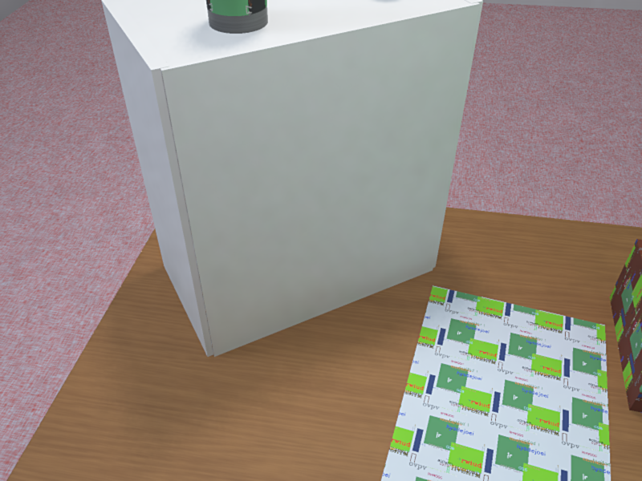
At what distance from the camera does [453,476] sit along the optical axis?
1.891 feet

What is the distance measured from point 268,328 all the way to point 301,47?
0.336 metres

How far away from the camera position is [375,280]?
2.447ft

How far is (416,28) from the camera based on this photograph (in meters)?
0.543

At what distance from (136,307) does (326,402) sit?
27.1 cm

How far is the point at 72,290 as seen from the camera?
181.2 cm

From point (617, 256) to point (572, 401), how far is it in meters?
0.267

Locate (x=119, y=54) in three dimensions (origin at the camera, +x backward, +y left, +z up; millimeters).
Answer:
(-566, 191, 177)

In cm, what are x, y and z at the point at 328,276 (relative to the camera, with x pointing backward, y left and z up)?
(-69.5, -0.9, -4.2)

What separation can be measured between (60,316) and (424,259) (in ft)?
4.362

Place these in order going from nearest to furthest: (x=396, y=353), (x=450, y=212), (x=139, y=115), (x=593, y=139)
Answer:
(x=139, y=115) < (x=396, y=353) < (x=450, y=212) < (x=593, y=139)

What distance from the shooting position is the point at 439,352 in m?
0.689

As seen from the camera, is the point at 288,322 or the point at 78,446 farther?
the point at 288,322

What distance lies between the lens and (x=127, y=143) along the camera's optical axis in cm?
244.2

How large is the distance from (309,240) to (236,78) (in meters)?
0.213

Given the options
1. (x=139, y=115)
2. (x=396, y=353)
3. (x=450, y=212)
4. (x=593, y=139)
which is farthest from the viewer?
(x=593, y=139)

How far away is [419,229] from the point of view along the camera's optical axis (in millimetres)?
725

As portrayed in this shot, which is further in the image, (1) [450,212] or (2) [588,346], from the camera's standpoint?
(1) [450,212]

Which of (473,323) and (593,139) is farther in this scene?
(593,139)

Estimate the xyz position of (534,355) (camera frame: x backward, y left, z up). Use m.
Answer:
(-0.686, -0.247, -0.133)

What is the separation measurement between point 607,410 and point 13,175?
224.6 cm

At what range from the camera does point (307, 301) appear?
0.705 metres

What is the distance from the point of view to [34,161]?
233.8 centimetres
